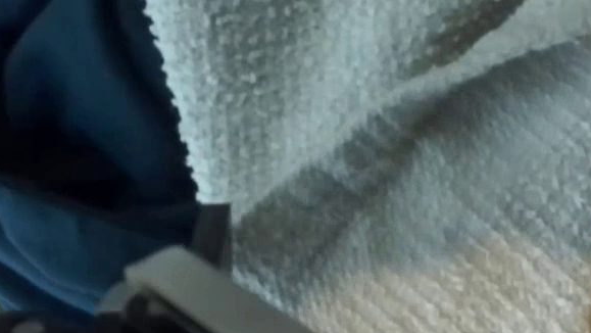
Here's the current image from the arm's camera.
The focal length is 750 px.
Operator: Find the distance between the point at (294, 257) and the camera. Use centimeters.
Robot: The depth is 16.5 centimeters.
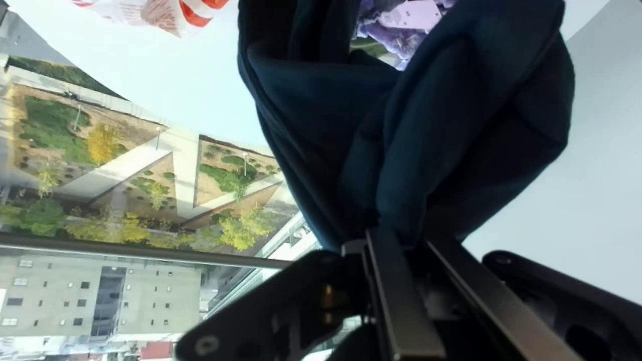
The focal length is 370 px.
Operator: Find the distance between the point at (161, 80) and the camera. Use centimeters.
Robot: The depth is 69.7 centimeters.
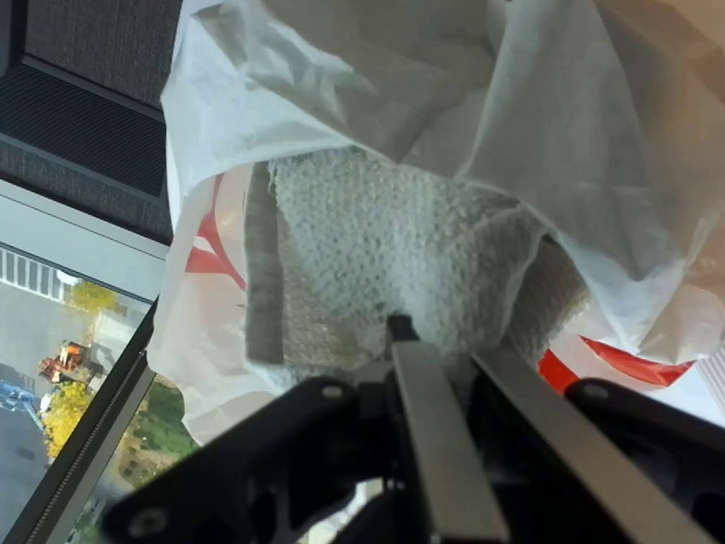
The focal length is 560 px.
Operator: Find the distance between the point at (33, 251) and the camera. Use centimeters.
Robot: The depth is 152.1 centimeters.
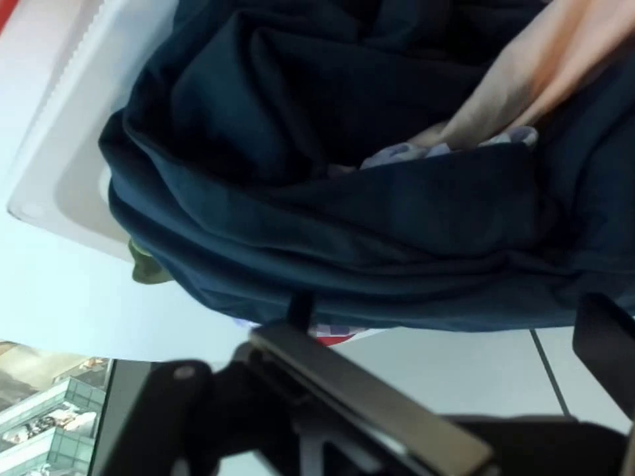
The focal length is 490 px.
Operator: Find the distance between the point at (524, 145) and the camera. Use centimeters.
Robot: The depth is 21.5 centimeters.
